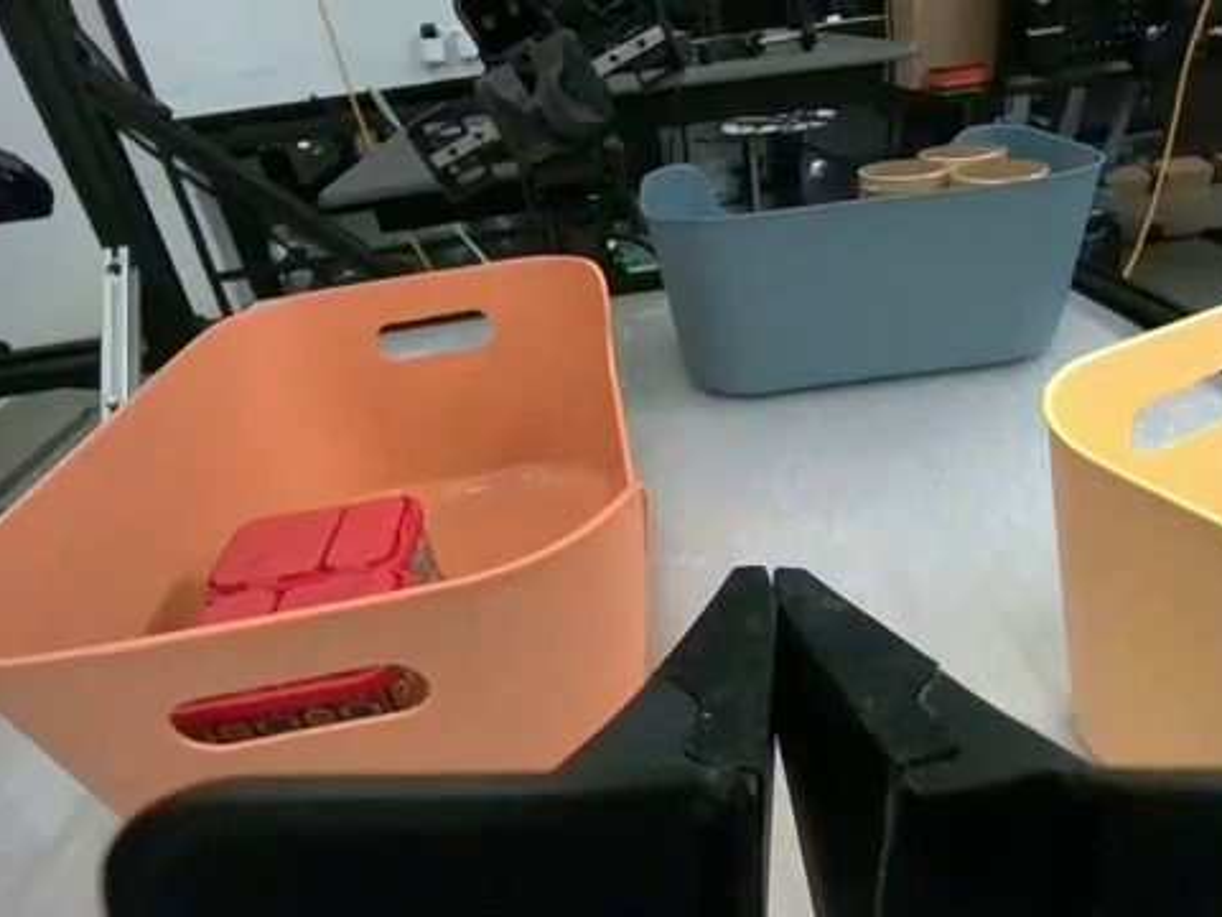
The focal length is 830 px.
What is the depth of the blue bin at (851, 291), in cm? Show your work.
Actual size ≈ 23.8 cm
Opposite edges: (667, 286), (1082, 233)
Apparent size = √((1082 − 667)² + (286 − 233)²) = 418 px
Depth = focal length × actual size ÷ apparent size = 830 × 23.8 ÷ 418 = 47.3 cm
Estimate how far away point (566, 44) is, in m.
0.512
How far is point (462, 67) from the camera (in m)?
3.020
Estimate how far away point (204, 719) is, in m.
0.204
